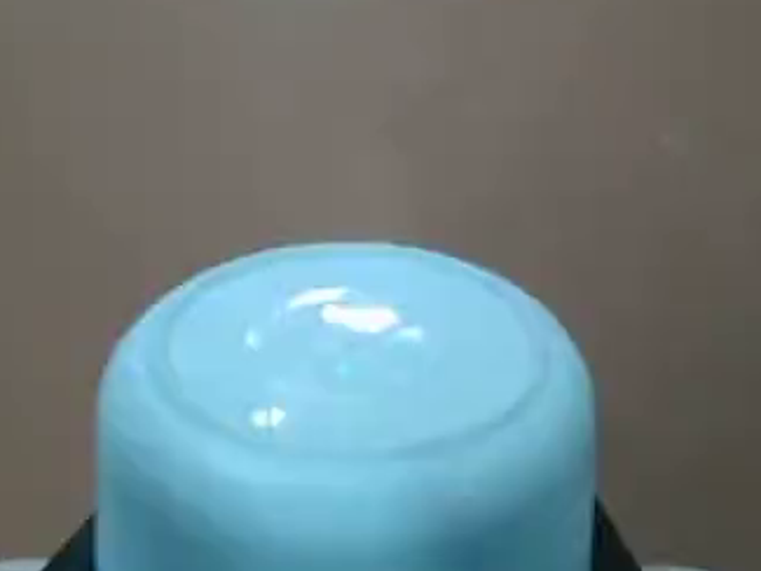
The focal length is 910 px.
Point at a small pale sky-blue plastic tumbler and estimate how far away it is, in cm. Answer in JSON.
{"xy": [347, 438], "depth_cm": 9.6}
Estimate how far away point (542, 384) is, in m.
0.106
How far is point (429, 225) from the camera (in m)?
0.408
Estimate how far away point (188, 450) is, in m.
0.096
